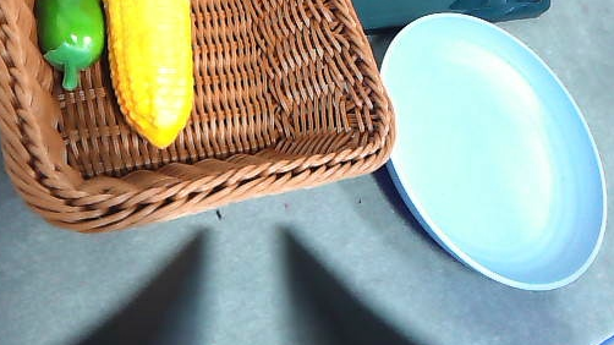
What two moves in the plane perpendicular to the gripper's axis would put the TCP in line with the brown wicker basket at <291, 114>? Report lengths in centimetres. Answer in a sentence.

To center the brown wicker basket at <291, 114> on the tool axis, the gripper moves 2.7 centimeters right and 5.2 centimeters down.

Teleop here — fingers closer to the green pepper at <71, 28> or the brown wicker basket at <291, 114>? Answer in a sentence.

Considering the green pepper and the brown wicker basket, the one nearest the gripper tips turns out to be the green pepper.

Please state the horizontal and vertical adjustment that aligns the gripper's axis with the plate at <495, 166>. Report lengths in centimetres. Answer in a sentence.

To center the plate at <495, 166> on the tool axis, the gripper moves 18.3 centimeters right and 11.4 centimeters down.

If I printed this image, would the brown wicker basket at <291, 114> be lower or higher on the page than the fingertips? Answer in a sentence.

The brown wicker basket at <291, 114> is higher in the image.

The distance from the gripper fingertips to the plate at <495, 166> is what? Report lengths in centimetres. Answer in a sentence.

Measured at the fingertips, my distance to the plate at <495, 166> is 34.0 centimeters.

